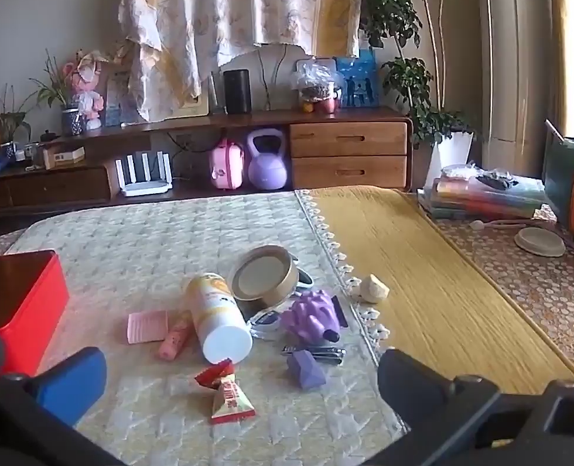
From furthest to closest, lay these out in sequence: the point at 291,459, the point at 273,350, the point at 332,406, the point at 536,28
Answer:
the point at 536,28
the point at 273,350
the point at 332,406
the point at 291,459

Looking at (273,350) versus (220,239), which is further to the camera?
(220,239)

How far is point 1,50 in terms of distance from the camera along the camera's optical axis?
6.283 ft

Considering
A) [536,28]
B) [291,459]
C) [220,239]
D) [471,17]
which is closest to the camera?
[291,459]

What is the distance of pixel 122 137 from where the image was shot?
195.7cm

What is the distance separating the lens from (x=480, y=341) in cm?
39.0

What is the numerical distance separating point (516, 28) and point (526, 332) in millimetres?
1640

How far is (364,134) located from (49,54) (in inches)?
65.69

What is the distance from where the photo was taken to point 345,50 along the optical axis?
72.69 inches

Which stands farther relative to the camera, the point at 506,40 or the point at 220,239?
the point at 506,40

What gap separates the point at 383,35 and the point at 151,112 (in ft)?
3.801

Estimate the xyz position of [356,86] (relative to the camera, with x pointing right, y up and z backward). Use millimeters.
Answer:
(344, 709, -2020)

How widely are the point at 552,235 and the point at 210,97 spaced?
1756 mm

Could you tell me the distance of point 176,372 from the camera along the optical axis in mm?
369

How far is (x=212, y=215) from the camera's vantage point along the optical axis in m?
0.734

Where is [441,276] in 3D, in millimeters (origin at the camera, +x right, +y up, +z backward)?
(190, -52, -512)

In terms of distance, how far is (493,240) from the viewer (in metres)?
0.607

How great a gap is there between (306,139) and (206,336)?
5.051 feet

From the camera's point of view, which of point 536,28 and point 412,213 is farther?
point 536,28

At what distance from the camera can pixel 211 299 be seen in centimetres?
39.9

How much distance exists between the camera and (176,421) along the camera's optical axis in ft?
1.024

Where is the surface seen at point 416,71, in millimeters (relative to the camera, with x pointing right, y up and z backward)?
(595, 728, -1818)

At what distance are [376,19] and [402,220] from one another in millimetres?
1402
